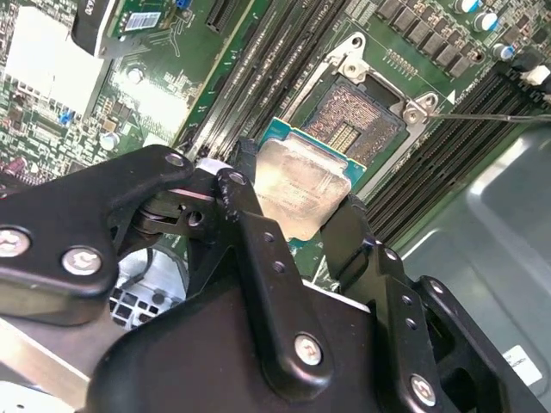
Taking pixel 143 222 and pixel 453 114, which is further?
pixel 453 114

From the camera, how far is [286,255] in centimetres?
8.4

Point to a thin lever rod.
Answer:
[491, 116]

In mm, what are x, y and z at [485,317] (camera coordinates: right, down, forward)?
(110, 58, 175)

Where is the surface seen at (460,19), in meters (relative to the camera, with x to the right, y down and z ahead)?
(0.098, -0.098, 0.178)

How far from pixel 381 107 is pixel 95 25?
5.82 inches

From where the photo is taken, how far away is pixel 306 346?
0.204 ft

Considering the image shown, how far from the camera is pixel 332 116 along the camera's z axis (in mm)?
201

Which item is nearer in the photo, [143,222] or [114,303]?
[143,222]

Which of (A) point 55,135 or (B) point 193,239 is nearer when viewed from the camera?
(B) point 193,239

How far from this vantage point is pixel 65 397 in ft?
0.18

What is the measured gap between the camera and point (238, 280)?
0.08 m

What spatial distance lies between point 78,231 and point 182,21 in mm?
154

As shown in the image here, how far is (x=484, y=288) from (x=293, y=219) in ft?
0.38

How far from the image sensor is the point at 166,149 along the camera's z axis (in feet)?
0.35

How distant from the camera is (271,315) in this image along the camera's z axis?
64 mm

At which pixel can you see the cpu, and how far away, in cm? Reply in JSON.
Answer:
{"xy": [297, 181], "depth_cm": 14.2}

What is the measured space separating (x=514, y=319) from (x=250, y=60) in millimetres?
186

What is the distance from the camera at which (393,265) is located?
0.11m
